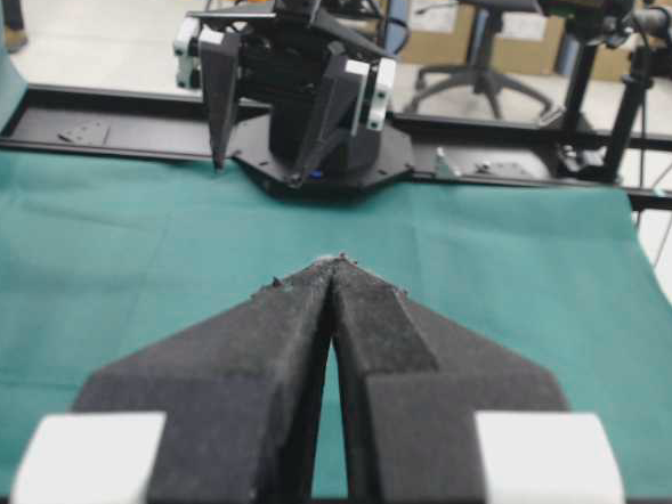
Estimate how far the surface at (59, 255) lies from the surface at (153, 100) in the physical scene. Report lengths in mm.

approx. 290 mm

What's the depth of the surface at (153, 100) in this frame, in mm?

approx. 790 mm

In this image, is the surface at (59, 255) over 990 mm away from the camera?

no

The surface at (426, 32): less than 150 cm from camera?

no

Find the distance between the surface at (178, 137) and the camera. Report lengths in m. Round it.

approx. 0.74 m

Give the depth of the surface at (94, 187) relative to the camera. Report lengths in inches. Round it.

approx. 25 in

